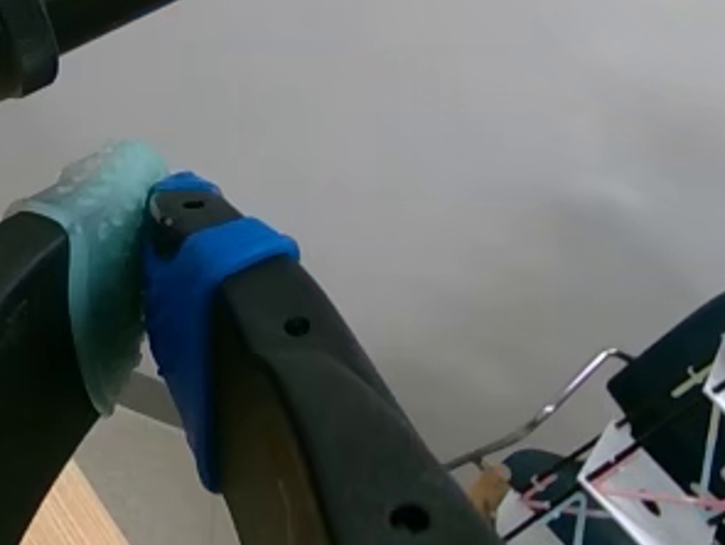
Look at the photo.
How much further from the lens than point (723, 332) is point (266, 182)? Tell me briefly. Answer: Point (266, 182) sits deeper in the scene than point (723, 332), by 6.9 inches.
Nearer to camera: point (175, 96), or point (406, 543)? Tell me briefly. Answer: Checking point (175, 96) against point (406, 543), the one with less depth is point (406, 543).
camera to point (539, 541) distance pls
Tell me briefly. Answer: In camera coordinates, point (539, 541) has a depth of 46.0 inches.
